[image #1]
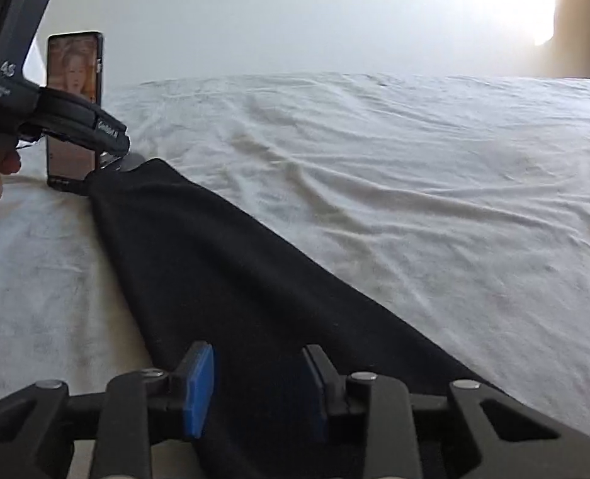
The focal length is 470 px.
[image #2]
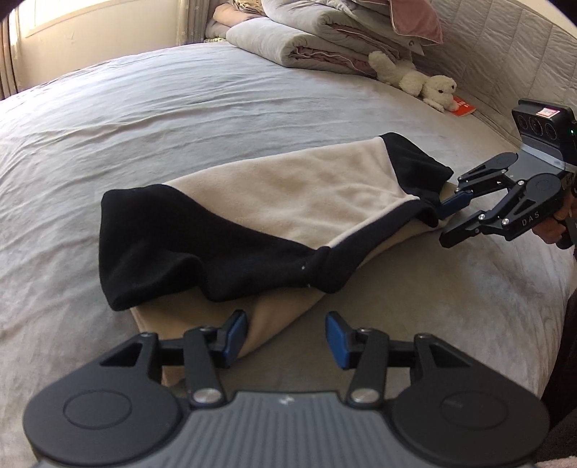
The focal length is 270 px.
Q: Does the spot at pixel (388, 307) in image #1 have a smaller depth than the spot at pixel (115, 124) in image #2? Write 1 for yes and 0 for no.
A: 1
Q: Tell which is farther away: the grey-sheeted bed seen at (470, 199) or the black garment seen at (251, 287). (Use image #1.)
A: grey-sheeted bed
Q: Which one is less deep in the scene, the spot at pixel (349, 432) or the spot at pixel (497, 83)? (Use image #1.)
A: spot at pixel (349, 432)
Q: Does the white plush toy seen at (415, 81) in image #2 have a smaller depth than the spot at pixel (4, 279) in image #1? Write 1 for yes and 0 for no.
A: 0
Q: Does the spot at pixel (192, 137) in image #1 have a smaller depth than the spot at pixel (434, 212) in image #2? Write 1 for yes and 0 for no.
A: 0
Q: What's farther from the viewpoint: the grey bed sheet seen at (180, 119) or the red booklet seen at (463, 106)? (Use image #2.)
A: red booklet
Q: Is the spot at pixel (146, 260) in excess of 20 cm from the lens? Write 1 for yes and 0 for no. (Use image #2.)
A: 0
